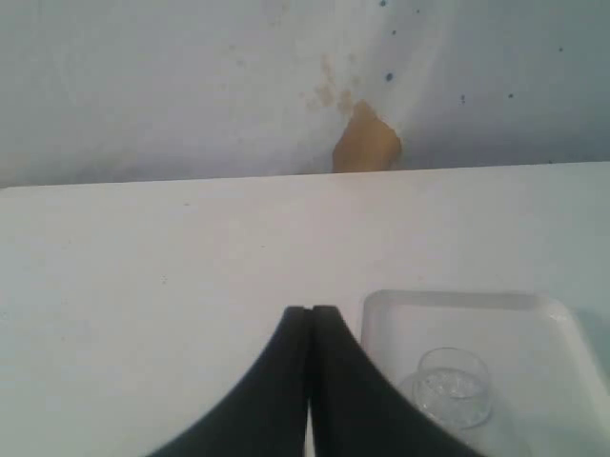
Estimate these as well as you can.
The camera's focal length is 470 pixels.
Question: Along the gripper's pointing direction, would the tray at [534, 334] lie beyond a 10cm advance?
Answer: Yes

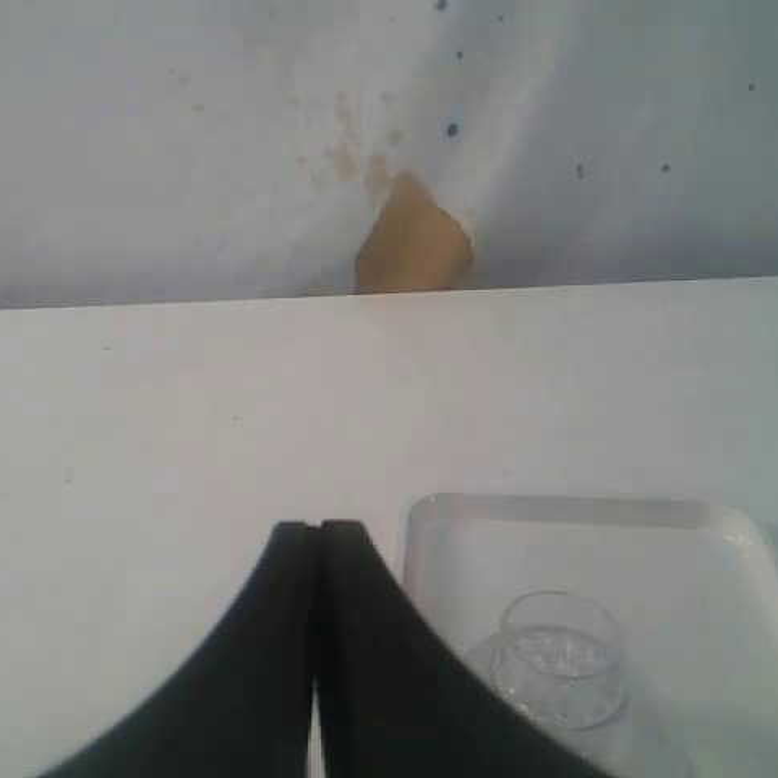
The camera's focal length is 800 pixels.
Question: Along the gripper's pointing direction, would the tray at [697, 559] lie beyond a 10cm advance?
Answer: Yes

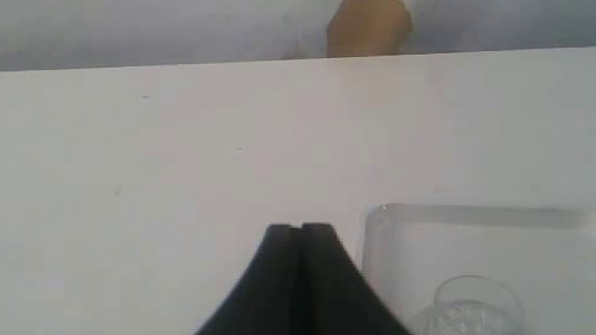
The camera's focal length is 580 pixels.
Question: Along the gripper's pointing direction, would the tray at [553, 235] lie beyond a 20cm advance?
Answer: Yes

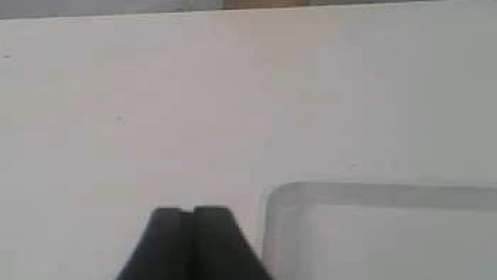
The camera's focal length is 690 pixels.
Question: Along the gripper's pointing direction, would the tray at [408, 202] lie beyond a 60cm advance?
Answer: No

